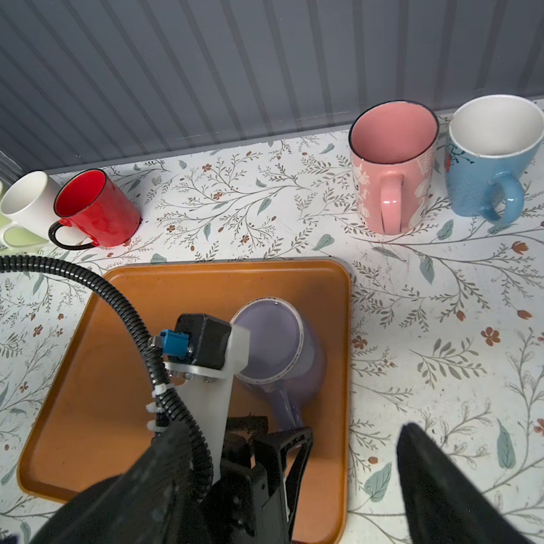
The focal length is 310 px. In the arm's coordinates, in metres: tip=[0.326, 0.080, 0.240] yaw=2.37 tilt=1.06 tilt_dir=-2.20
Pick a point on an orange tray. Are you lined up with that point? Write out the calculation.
Orange tray: at (99, 377)
Going straight down, the gripper lands at: (352, 463)
Error right in the picture ~ -0.311 m
Error up in the picture ~ 0.093 m
Picture right, in the arm's axes = (cos(yaw), sin(yaw)) = (cos(2.37), sin(2.37)) = (-0.717, 0.697)
Picture up, in the arm's axes = (-sin(yaw), cos(yaw)) = (-0.697, -0.717)
Move = error right * picture right + error up * picture up = -0.311 * (-0.717, 0.697) + 0.093 * (-0.697, -0.717) = (0.158, -0.283) m
Target = tip + move = (0.326, 0.080) + (0.158, -0.283) = (0.484, -0.203) m
Distance to move = sqrt(0.158**2 + (-0.283)**2) = 0.324 m
Lined up (within 0.02 m)? 0.324 >= 0.02, so no
